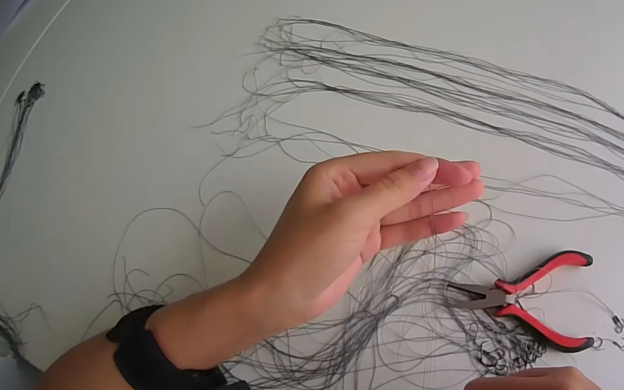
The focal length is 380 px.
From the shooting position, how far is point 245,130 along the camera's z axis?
319 millimetres

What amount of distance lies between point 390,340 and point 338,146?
0.154 metres

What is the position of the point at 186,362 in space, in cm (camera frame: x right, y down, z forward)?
(-7.6, 9.0, 18.9)

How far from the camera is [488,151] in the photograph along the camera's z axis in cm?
28.3

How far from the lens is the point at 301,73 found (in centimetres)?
33.7

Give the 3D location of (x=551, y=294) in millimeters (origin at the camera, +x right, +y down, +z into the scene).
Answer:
(176, 75, 232)

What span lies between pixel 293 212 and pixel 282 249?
0.065 feet

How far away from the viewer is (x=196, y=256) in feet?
0.915

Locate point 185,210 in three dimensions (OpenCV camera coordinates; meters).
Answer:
(-0.107, 0.012, 0.301)

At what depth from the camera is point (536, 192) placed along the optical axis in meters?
0.266

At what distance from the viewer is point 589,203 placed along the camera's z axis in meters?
0.255

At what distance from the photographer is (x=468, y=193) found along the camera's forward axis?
205 millimetres

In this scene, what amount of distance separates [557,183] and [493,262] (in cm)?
9.7

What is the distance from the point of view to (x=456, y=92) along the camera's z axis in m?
0.312

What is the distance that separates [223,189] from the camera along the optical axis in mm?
302
